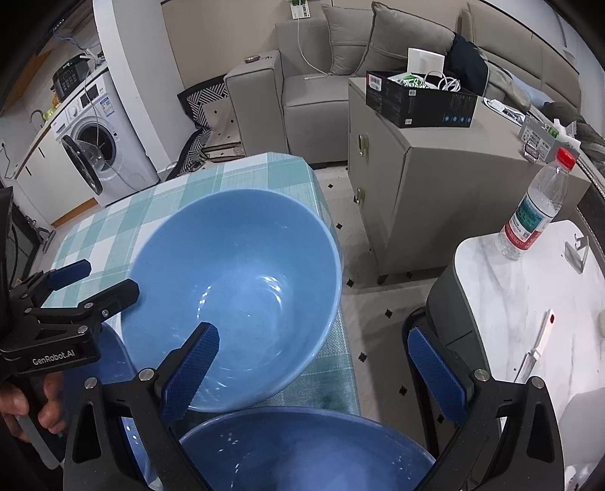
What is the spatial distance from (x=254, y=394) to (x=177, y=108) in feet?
5.410

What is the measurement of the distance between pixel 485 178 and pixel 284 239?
37.4 cm

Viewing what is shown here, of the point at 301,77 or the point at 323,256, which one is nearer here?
the point at 323,256

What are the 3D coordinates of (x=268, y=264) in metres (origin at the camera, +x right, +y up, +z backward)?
(-0.039, -0.003, -0.202)

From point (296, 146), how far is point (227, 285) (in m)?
0.844

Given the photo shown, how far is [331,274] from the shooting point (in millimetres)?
138

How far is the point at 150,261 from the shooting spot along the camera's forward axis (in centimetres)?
16.4

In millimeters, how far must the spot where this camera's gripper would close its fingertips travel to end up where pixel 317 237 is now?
60

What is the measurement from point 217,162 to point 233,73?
63.8 centimetres

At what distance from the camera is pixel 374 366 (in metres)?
0.577

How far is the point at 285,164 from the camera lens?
1.109 feet

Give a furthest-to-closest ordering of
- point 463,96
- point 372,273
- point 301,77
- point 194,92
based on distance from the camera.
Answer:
1. point 194,92
2. point 301,77
3. point 372,273
4. point 463,96

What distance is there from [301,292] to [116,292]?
0.141 metres

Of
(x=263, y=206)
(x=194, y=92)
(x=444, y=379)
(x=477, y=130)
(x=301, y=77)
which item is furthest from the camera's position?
(x=194, y=92)

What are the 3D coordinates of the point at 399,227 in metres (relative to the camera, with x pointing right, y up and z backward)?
(0.166, 0.065, -0.424)

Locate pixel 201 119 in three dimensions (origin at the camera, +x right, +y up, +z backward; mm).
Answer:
(-808, 1031, -1301)

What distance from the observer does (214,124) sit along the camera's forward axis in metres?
1.374

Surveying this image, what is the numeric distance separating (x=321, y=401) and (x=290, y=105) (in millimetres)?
903

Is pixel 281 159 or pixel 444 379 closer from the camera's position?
pixel 444 379

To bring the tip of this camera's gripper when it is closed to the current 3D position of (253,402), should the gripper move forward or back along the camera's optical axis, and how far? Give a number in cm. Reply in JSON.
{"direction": "back", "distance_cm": 3.1}

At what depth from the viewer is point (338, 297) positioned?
0.408ft

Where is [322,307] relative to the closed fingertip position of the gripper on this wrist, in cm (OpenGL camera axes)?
(0.4, 0.9, -1.0)

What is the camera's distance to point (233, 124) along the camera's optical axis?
1394mm

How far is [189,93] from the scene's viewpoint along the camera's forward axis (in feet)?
3.571

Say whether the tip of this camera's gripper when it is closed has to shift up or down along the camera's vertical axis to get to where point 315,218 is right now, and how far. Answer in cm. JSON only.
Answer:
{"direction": "up", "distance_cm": 6.5}

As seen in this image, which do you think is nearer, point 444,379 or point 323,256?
point 444,379

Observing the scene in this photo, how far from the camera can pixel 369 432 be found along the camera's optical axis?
3.62 inches
